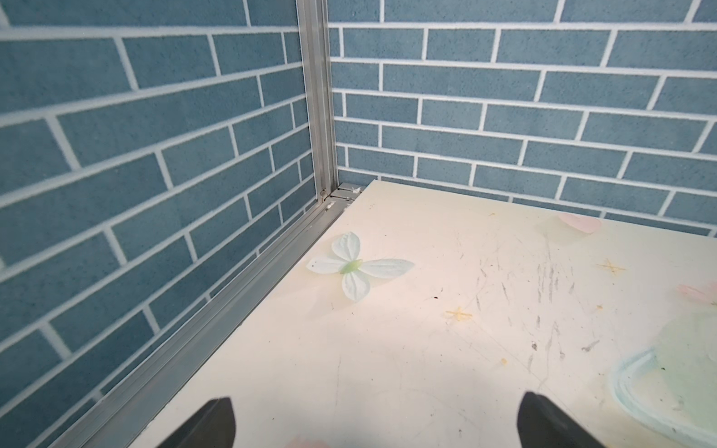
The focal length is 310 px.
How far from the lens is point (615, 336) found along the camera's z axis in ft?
0.819

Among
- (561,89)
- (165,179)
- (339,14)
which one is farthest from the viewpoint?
(339,14)

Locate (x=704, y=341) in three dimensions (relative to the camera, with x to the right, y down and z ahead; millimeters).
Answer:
(296, 93, 242)

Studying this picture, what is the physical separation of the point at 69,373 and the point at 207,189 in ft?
0.604

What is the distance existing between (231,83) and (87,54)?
135 millimetres

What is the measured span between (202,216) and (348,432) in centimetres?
25.7

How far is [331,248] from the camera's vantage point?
36.7 centimetres

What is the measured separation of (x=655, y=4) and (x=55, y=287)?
59.9 centimetres

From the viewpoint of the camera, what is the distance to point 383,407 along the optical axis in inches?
8.43

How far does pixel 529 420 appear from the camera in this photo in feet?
0.269

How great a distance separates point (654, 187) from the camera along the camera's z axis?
0.378 metres

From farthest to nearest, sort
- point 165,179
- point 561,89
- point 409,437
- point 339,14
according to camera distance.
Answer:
point 339,14 > point 561,89 > point 165,179 > point 409,437

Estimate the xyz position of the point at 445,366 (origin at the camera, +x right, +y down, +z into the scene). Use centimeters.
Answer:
(6.9, 10.5, 23.6)

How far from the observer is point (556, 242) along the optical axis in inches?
14.17

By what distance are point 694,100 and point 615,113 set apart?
0.073m

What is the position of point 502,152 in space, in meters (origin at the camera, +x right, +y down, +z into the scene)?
(0.208, -0.096, 0.427)

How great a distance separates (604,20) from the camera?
0.324 metres

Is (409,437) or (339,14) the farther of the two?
(339,14)

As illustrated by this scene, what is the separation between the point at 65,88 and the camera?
0.224 metres

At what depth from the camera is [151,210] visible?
11.64 inches

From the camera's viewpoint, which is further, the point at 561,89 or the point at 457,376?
the point at 561,89

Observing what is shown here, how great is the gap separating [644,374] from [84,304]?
0.446 meters
